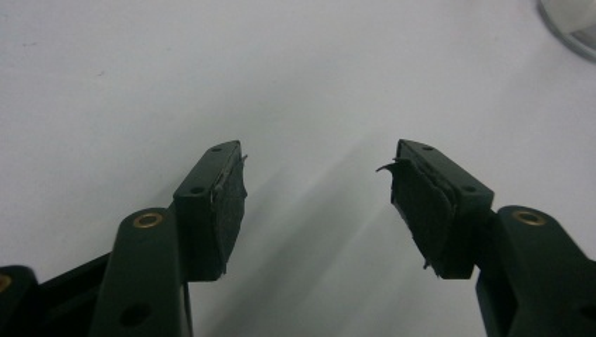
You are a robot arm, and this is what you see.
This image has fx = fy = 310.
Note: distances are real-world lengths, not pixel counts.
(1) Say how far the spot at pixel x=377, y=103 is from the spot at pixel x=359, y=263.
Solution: 7.3 centimetres
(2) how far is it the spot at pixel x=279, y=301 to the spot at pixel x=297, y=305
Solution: 0.7 centimetres
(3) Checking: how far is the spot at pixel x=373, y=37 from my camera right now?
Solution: 15.6 centimetres
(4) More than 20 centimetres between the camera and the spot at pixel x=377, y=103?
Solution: no
